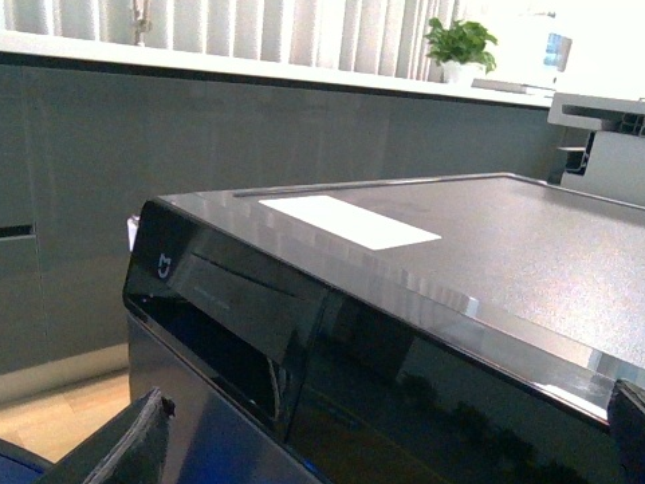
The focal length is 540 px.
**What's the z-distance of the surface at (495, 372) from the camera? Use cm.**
~20.7cm

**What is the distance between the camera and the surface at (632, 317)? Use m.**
~0.289m

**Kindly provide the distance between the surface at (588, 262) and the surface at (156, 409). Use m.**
~0.369m

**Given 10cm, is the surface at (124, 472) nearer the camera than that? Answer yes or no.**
Yes

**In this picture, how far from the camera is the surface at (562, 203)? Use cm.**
~60.0cm

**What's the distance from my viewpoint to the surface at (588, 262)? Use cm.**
~38.5cm

